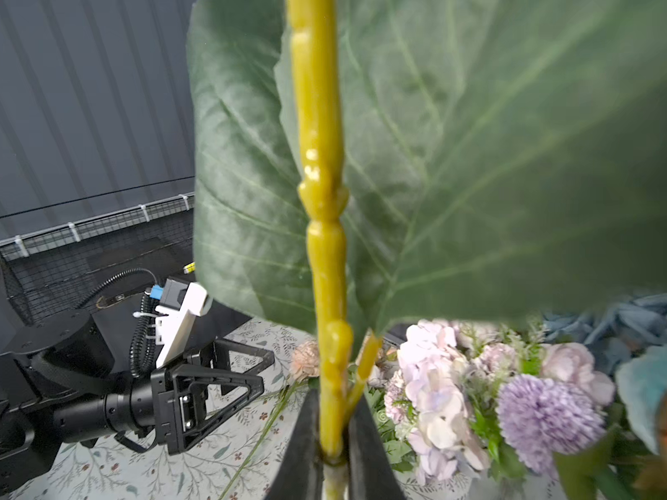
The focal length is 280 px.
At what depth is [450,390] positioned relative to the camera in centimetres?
23.5

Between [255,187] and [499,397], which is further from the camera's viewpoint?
[499,397]

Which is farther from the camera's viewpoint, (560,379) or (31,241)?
(31,241)

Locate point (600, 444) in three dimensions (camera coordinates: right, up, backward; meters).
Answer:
(0.160, -0.108, -0.166)

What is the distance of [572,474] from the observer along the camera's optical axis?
159mm

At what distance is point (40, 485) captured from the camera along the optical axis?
52.1 cm

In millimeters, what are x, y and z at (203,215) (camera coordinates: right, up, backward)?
(-36, 9, -80)

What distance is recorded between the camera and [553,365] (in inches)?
8.89

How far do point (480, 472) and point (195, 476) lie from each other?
50.6 centimetres

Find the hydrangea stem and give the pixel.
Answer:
(323,217)

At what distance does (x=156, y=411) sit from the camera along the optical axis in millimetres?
256

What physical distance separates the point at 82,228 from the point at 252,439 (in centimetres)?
51.2

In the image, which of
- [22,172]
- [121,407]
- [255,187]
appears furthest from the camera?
[22,172]

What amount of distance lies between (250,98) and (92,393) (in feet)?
1.078

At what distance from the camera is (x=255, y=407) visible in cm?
61.5

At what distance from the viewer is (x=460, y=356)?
0.884 feet

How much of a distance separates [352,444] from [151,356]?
0.999 ft

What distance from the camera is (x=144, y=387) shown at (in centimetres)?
27.8
